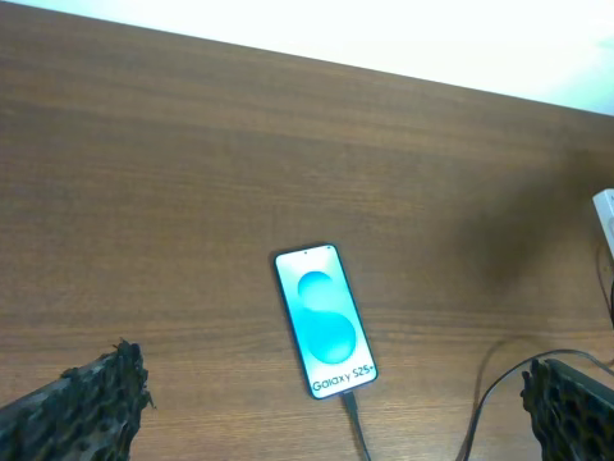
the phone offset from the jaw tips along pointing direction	12 inches
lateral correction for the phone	left
